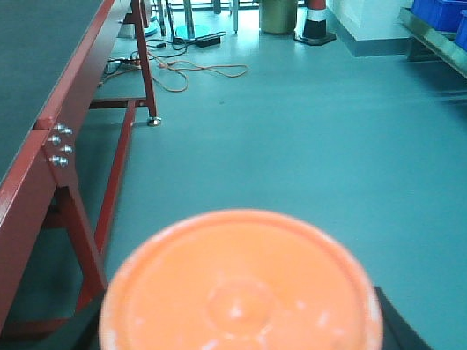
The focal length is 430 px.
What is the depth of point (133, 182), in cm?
186.2
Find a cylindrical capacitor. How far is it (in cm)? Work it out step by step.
Location: (240, 313)
Edge pixels: (100, 316), (381, 316)
Apparent size = 381 - 100 = 281 px
Actual size ≈ 5.5 cm
Depth = focal length · actual size / apparent size = 430 · 5.5 / 281 = 8.4 cm
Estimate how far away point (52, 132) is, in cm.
78.6
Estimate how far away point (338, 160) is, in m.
1.97
